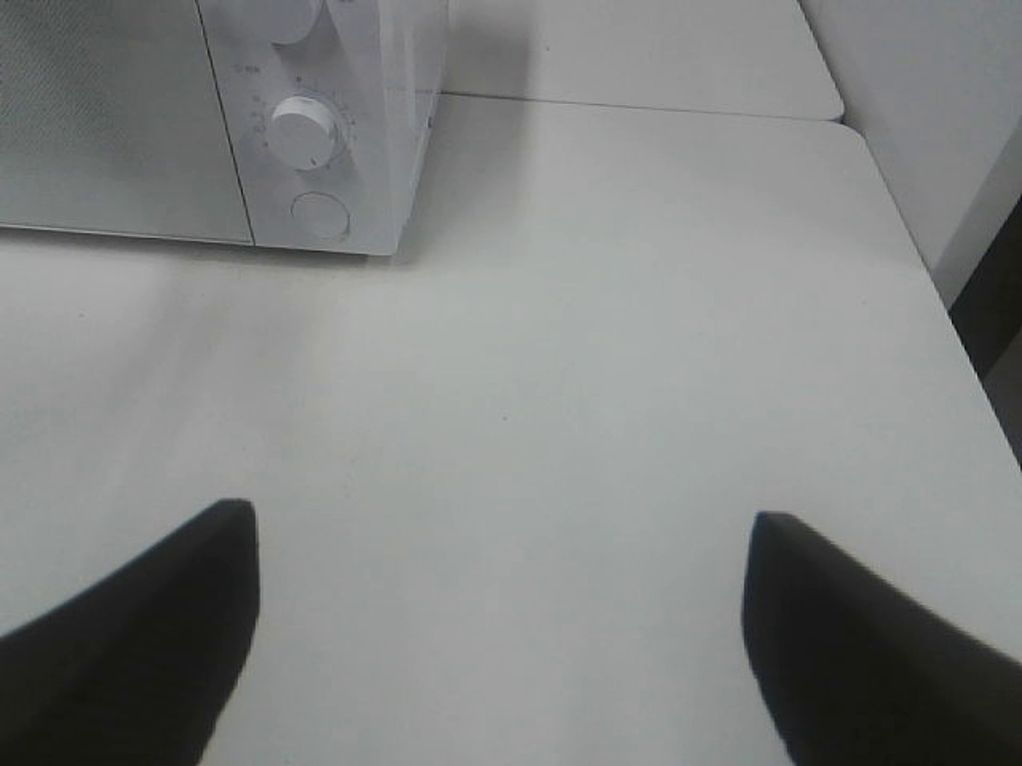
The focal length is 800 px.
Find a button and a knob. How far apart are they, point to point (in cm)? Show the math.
Button: pixel (318, 213), depth ≈ 49.6 cm
Knob: pixel (302, 133), depth ≈ 44.0 cm
Gap across the image ≈ 3.4 cm
Depth gap = 49.6 − 44.0 = 5.6 cm
Total distance = √(gap across the image² + depth gap²) = √(3.4² + 5.6²) = 6.6 cm
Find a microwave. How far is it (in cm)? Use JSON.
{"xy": [130, 146], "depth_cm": 47.0}
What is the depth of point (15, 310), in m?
0.49
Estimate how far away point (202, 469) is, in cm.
41.0
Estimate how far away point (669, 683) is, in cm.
34.4
